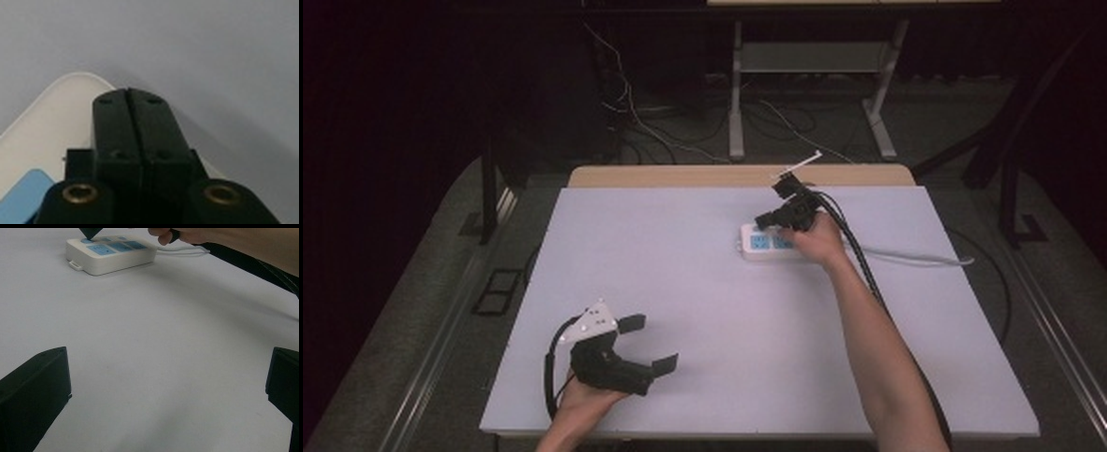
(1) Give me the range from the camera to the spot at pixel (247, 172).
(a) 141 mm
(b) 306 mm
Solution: (a)
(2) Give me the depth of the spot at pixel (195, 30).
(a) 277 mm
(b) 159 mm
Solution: (b)
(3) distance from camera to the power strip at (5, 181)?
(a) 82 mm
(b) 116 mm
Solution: (b)
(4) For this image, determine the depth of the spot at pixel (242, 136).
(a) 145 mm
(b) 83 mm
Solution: (a)
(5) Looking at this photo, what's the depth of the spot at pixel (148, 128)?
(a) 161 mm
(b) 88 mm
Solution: (b)
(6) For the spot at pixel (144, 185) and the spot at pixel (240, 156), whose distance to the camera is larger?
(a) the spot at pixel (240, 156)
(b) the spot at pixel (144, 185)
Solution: (a)
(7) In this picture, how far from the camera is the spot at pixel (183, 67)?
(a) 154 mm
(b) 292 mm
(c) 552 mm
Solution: (a)
